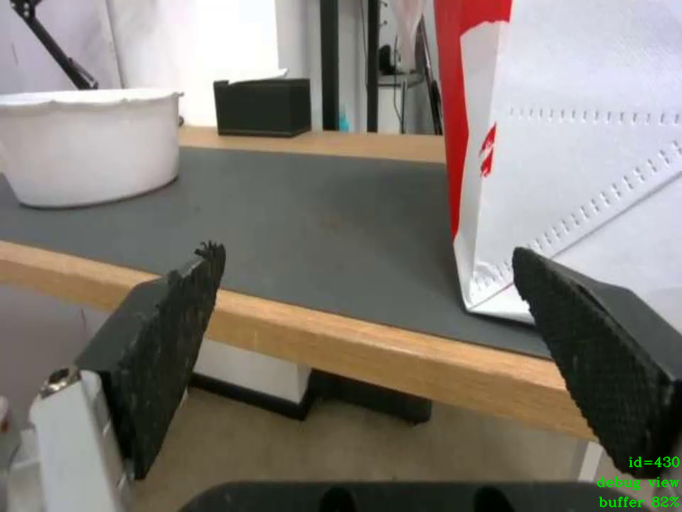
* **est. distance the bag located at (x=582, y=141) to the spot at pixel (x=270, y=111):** 71 centimetres
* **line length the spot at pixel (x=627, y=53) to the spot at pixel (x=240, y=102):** 77 centimetres
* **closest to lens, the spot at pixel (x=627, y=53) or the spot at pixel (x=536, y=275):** The spot at pixel (x=536, y=275)
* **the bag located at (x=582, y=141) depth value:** 19 centimetres
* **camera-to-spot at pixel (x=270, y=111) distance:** 80 centimetres
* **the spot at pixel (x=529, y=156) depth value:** 21 centimetres
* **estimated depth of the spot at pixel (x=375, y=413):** 123 centimetres
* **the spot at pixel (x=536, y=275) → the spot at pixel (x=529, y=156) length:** 12 centimetres
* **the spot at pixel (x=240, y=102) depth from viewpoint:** 82 centimetres
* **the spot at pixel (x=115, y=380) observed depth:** 7 centimetres
